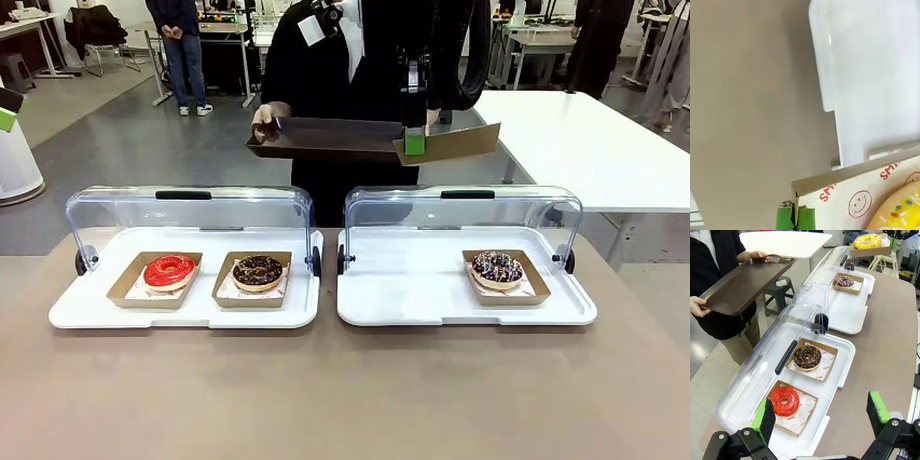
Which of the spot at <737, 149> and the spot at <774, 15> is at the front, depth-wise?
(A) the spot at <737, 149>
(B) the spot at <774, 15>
B
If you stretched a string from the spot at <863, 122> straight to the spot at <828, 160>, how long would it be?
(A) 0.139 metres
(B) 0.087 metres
B
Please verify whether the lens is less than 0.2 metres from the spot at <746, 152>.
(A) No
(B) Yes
A
